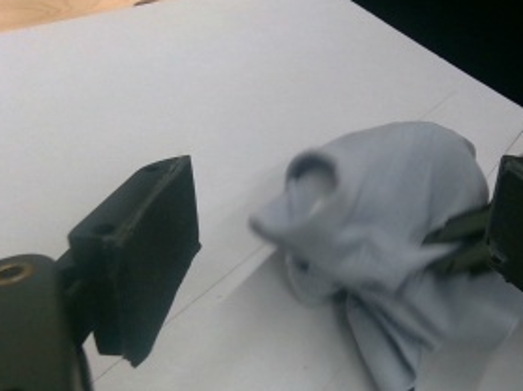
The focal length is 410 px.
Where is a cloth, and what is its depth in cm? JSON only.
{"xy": [388, 199], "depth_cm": 22.2}
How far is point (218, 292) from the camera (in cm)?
25.5
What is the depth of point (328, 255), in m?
0.21
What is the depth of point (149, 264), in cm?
8.4
